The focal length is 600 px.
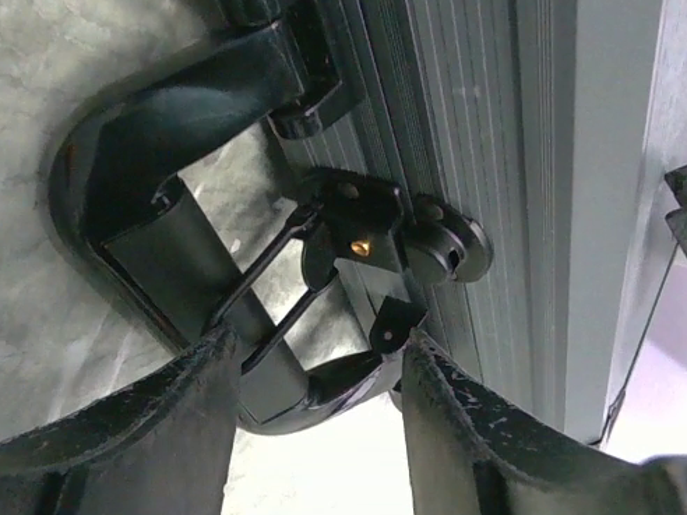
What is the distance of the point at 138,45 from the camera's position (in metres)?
0.136

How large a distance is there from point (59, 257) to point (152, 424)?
65mm

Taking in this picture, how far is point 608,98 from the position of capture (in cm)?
10.8

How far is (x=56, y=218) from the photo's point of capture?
0.123m

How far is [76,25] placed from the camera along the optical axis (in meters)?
0.122

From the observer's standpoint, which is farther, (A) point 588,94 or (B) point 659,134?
(B) point 659,134

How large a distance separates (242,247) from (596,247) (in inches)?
3.90

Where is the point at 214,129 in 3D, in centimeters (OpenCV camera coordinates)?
(-2.5, -2.5, 11.8)

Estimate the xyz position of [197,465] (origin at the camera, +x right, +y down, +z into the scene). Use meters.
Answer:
(-0.026, 0.037, 0.107)

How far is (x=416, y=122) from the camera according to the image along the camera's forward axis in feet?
0.430

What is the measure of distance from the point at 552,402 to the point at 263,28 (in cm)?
15.0

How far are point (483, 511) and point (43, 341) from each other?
4.30 inches

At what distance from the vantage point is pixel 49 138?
4.88 inches

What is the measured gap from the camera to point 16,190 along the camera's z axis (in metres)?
0.121

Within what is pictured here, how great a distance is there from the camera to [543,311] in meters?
0.160

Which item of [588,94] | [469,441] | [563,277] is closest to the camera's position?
[469,441]

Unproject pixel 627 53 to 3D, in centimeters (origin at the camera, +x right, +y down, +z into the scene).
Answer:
(4.8, -3.5, 10.2)

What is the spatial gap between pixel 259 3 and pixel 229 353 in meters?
0.073

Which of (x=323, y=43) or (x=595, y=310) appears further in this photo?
(x=595, y=310)

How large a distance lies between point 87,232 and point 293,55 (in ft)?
0.178

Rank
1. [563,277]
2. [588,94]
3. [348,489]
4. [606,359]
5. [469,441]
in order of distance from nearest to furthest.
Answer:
[469,441]
[588,94]
[563,277]
[606,359]
[348,489]

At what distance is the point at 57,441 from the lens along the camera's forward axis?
0.250 feet

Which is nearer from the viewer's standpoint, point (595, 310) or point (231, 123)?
point (231, 123)
